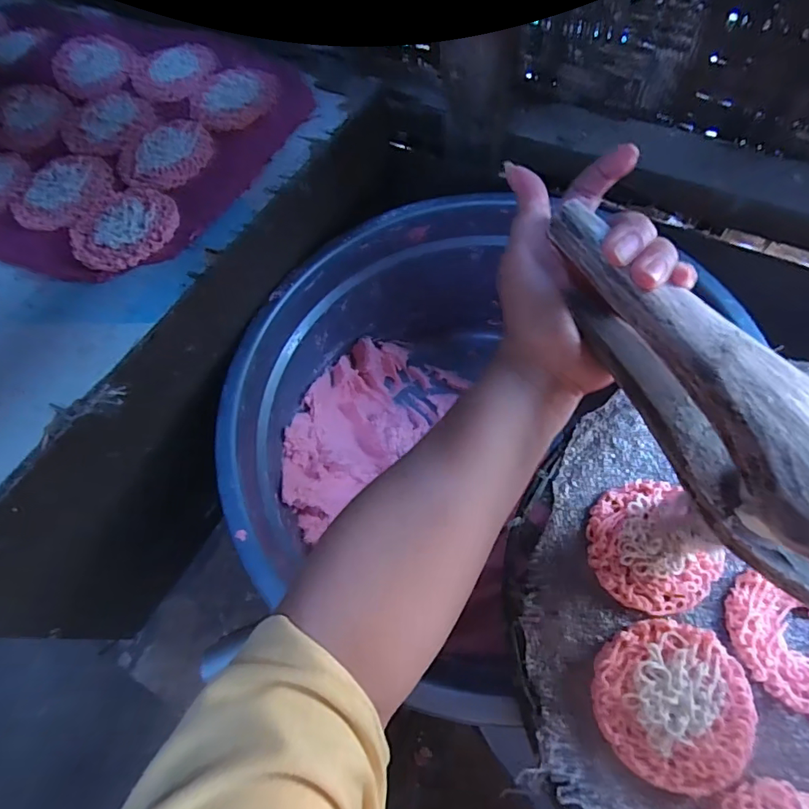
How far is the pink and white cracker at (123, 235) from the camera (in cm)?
37.5
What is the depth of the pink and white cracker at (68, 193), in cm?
39.9
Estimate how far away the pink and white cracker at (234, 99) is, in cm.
44.1
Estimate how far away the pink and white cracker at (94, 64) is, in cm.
47.8
